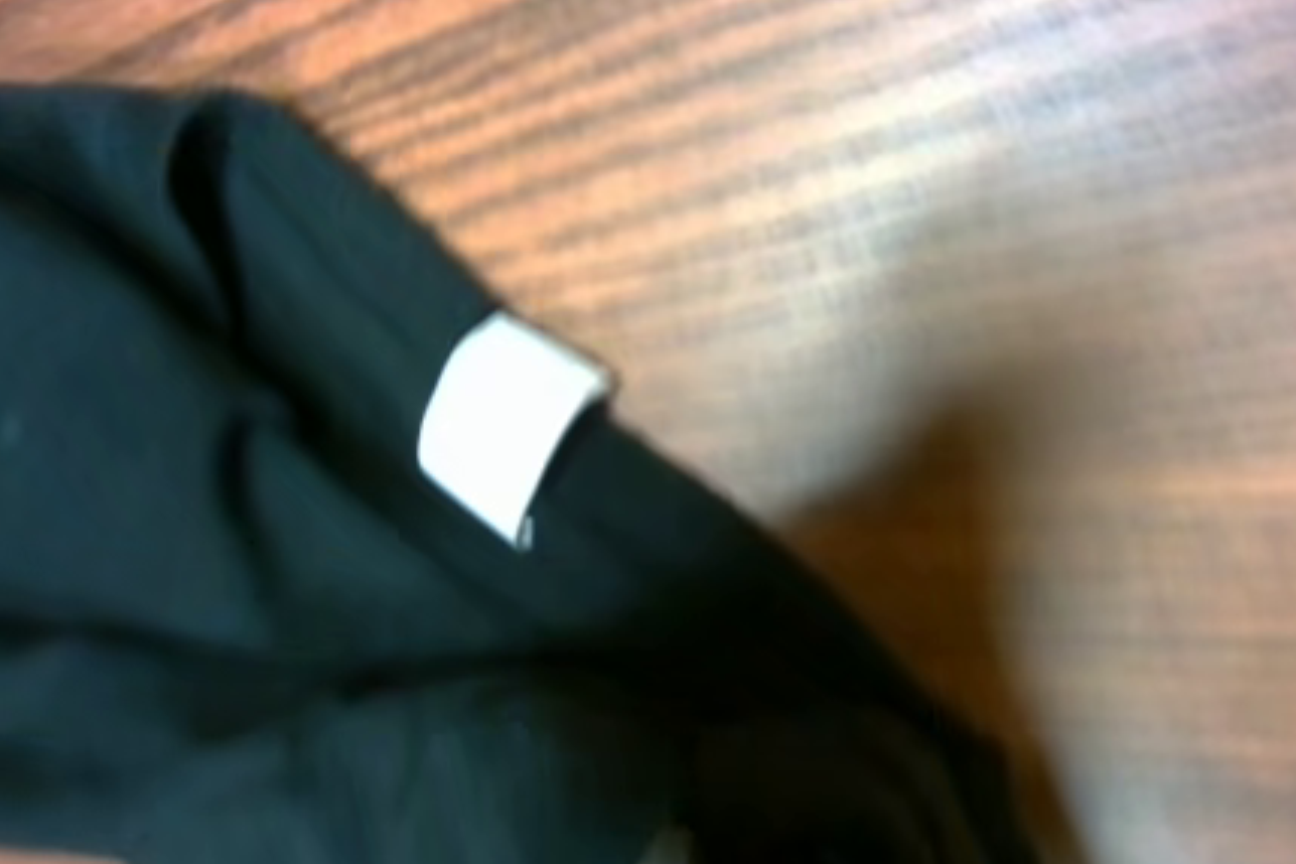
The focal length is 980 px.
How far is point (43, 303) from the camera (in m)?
0.188
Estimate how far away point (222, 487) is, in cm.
18.9
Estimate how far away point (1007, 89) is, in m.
0.159
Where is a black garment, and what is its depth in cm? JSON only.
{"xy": [164, 644], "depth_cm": 20.6}
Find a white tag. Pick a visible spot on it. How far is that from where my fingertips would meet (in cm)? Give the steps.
Where the fingertips would meet: at (726, 860), depth ≈ 9.5 cm
White tag: at (518, 385), depth ≈ 17.9 cm
Ahead = object depth - fingertip depth = 17.9 - 9.5 = 8.4 cm
Right of the fingertips ≈ -3.8 cm
Down from the fingertips ≈ -5.6 cm
Distance = √(ahead² + right² + down²) = √(8.4² + (-3.8)² + (-5.6)²) = 10.8 cm
